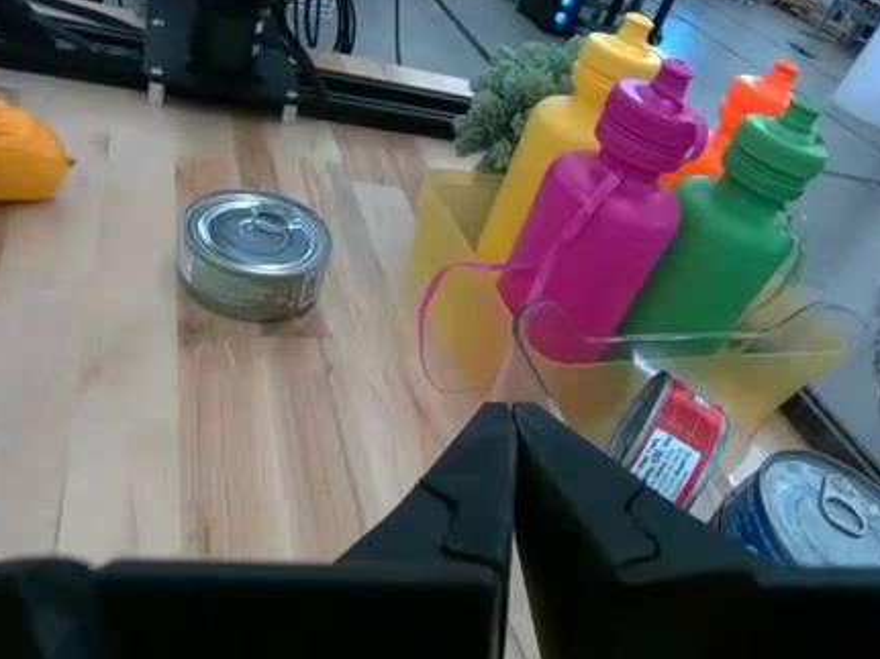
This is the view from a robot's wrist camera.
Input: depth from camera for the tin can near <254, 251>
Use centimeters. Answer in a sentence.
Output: From the lens, the tin can near <254, 251> is about 37.0 cm away.
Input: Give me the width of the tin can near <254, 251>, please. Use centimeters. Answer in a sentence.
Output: Side to side, the width of the tin can near <254, 251> is about 7.9 cm.
